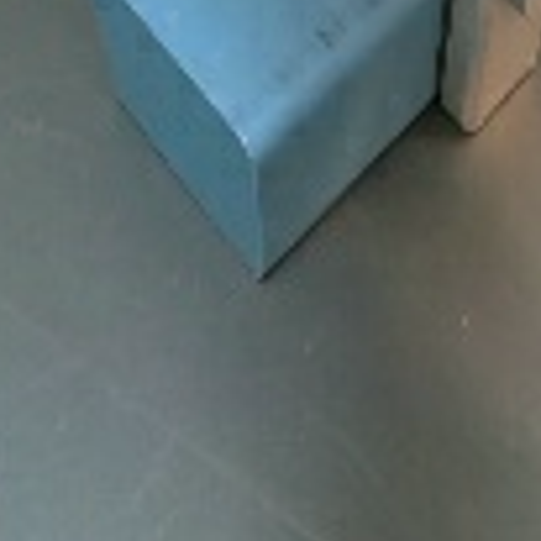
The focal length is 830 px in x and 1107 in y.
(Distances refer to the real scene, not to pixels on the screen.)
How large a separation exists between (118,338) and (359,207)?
0.040 m

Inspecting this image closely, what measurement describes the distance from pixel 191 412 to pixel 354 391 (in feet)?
0.075

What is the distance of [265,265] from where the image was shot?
0.414 ft

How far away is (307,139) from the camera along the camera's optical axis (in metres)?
0.122

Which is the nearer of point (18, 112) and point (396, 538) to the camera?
point (396, 538)

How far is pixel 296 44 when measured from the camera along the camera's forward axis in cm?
12.0

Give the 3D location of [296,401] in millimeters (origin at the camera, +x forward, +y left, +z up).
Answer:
(119, -4, -14)

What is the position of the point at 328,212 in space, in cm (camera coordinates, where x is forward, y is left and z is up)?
(13.1, -0.9, 0.7)

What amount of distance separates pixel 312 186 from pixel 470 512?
42mm

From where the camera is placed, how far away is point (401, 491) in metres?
0.113

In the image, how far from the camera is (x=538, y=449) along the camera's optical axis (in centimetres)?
11.4

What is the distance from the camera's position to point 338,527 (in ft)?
0.365

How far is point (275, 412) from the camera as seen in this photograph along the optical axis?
118mm

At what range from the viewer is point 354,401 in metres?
0.118

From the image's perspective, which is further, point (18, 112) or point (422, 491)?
point (18, 112)

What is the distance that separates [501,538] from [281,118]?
2.04 inches

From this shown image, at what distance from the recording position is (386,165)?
134mm

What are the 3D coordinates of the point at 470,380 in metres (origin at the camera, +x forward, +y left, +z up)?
(0.118, -0.029, -0.012)
